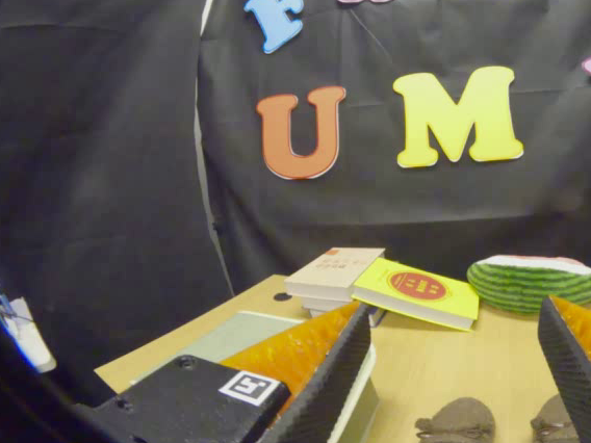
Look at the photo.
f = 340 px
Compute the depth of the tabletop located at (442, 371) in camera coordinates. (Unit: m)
approximately 0.481 m
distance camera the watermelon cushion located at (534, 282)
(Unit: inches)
approximately 21.1 in
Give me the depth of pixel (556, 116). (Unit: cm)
approximately 64.6 cm
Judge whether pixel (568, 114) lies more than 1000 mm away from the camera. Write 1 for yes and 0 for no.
0
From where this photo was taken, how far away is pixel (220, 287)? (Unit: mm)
approximately 1450 mm
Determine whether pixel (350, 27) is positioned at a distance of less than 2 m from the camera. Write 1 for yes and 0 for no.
1
